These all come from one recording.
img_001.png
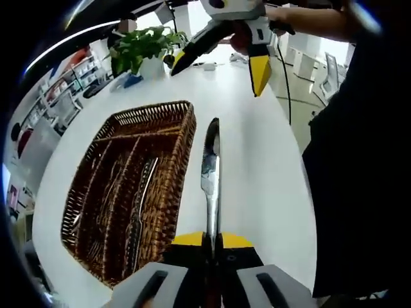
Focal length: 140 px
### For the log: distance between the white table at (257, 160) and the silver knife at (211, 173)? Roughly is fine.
12 cm

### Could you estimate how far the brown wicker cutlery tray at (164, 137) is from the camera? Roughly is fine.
22 cm

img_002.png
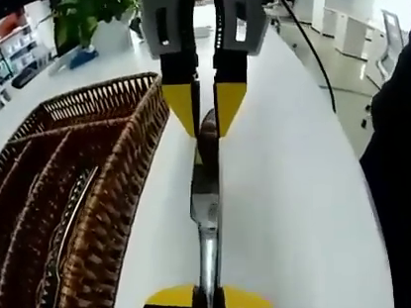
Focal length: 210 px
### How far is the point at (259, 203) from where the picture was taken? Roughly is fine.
16 cm

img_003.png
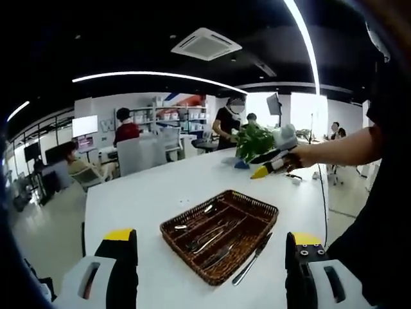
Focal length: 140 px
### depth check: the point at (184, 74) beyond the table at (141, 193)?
Yes

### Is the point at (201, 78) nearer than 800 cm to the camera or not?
Yes

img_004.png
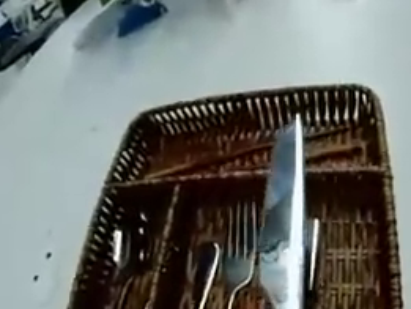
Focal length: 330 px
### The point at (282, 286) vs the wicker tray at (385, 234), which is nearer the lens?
The point at (282, 286)

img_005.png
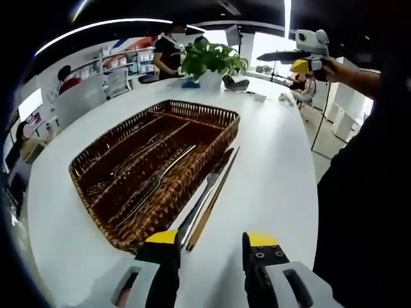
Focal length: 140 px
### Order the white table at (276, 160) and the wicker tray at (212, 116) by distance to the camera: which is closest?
The white table

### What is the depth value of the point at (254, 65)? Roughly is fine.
349 cm

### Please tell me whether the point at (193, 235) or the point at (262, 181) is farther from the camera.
The point at (262, 181)

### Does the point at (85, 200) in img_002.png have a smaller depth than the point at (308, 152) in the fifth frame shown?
Yes

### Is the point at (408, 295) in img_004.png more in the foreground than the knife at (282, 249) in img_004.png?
No

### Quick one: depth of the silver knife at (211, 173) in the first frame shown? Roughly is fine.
13 cm

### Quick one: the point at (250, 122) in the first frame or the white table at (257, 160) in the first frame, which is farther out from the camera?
The point at (250, 122) in the first frame

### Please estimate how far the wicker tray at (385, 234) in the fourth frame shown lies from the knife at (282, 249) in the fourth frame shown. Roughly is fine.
12 cm

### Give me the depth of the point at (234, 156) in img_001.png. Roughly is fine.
23 cm

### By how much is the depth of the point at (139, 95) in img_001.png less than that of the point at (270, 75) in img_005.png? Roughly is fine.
224 cm

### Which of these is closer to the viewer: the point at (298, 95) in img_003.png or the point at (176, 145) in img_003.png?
The point at (176, 145) in img_003.png

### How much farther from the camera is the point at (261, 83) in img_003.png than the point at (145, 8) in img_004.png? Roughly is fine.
339 cm

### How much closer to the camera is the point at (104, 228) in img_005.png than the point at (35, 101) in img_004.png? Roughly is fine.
61 cm

